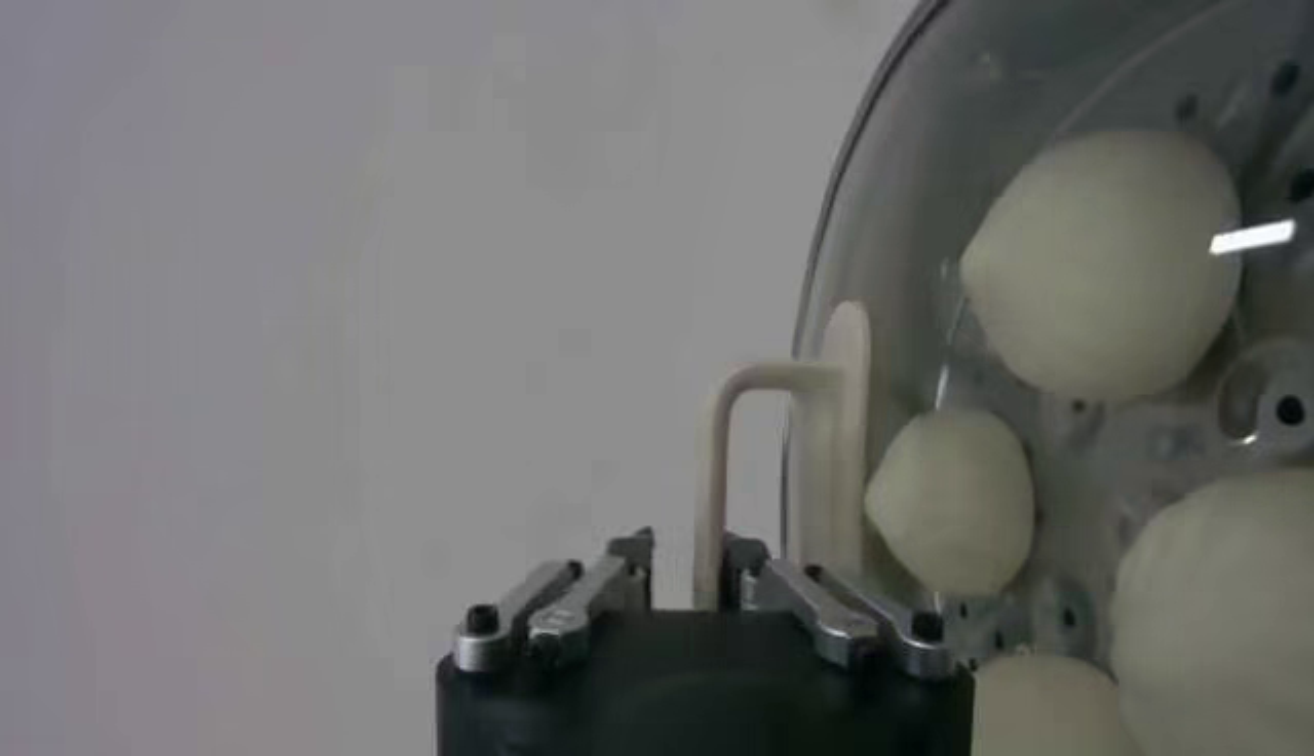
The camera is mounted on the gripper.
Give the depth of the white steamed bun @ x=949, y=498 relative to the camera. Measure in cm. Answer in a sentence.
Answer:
The distance between the camera and the white steamed bun @ x=949, y=498 comes out to 25.6 cm.
